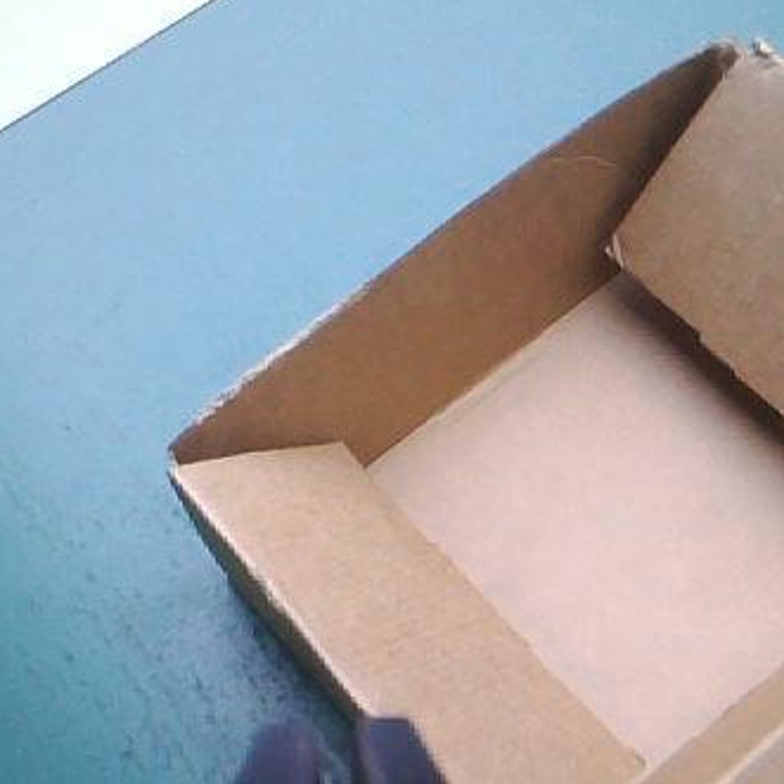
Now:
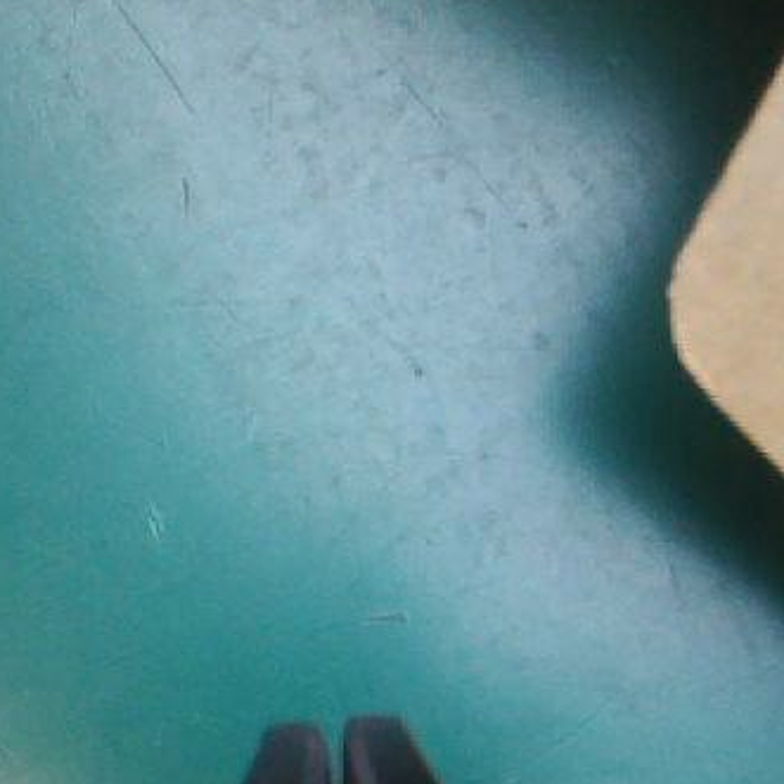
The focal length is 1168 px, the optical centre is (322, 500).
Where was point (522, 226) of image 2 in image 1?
out of view
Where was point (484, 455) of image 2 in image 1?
out of view
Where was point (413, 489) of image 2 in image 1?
out of view
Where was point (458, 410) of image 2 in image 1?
out of view
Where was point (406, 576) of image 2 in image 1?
out of view
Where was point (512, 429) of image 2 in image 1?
out of view
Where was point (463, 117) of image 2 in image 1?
out of view
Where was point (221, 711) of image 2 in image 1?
out of view
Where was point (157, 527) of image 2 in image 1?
out of view
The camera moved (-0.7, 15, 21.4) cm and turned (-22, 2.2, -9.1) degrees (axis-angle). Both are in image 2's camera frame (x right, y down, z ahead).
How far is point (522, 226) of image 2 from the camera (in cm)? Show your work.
Same point in image 1: out of view, so can't triangulate
Depth by eye ≈ 24.5 cm
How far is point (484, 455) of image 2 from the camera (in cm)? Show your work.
Same point in image 1: out of view, so can't triangulate
Depth by eye ≈ 24.2 cm
